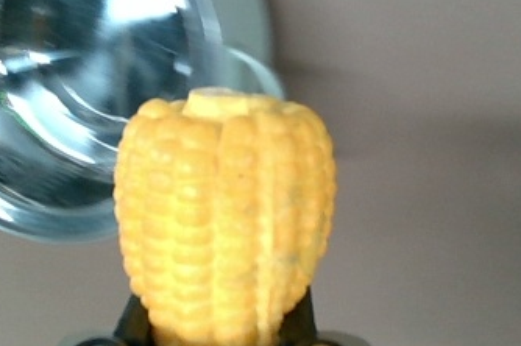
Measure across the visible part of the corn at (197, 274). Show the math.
True size ≈ 4.2 cm
Opposite edges: (127, 274), (314, 274)
Apparent size = 314 − 127 = 187 px
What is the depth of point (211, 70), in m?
0.34
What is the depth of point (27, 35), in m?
0.46
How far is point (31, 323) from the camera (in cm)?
56.5
